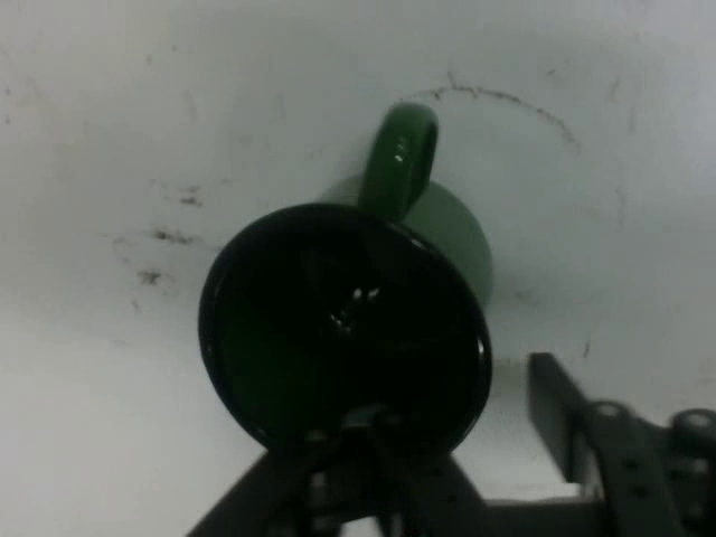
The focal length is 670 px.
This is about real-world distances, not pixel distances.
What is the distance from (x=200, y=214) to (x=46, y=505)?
221 millimetres

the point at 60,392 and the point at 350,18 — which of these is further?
the point at 60,392

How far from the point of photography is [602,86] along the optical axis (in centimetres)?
23.0

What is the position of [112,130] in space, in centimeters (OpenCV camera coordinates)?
(-10.4, -5.8, 28.9)

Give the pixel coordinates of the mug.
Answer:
(346, 326)

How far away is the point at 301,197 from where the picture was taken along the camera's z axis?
10.87 inches

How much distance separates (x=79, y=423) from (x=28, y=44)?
0.630 feet

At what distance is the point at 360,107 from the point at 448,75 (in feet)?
0.11

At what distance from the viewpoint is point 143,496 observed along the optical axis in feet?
1.21

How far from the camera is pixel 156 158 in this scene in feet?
0.94

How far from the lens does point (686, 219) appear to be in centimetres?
23.9

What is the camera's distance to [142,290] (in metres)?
0.32

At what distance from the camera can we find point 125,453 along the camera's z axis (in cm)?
36.1

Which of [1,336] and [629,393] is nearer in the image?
[629,393]

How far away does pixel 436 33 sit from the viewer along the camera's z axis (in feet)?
0.78

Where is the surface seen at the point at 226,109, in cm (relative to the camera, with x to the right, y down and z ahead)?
(-5.3, -6.3, 27.0)

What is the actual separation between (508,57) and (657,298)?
0.10 meters

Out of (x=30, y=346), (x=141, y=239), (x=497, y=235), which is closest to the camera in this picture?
(x=497, y=235)
